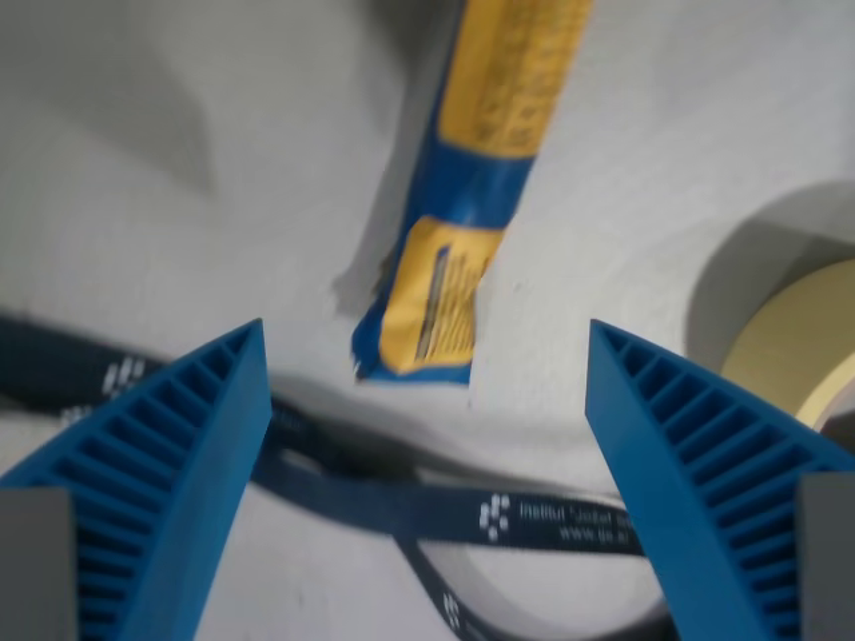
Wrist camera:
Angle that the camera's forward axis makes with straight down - 22°
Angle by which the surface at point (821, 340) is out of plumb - 5°
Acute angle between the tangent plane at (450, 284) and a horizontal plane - 5°
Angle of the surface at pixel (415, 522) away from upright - 76°
